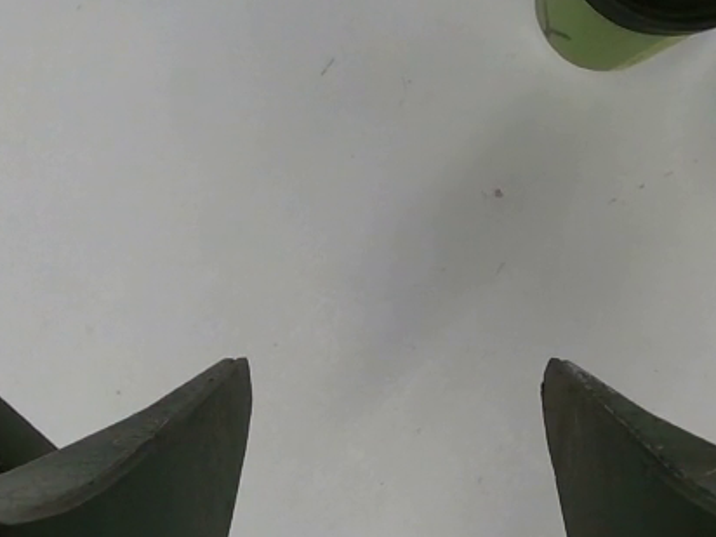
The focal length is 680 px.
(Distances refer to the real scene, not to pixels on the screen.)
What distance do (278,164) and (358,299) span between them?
0.257 ft

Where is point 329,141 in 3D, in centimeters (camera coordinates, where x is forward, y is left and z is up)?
(34.2, 1.4, 6.3)

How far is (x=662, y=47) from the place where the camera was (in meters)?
0.267

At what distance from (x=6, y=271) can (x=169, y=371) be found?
0.321 feet

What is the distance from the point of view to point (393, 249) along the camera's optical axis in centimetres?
34.1

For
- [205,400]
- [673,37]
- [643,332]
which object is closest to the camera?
[205,400]

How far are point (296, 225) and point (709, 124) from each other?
211mm

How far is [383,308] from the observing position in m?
0.342

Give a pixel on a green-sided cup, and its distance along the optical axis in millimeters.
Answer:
(602, 26), 248 millimeters

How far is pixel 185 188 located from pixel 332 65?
0.315ft

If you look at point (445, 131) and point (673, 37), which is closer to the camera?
point (673, 37)

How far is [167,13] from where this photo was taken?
34.7cm

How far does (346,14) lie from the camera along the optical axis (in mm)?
340

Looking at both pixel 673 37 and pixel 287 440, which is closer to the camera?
pixel 673 37

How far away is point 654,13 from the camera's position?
0.735 feet

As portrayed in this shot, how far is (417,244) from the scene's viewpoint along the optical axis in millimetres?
340

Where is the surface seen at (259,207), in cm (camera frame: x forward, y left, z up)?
(34.6, 4.9, 3.0)

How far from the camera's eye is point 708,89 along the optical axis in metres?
0.327
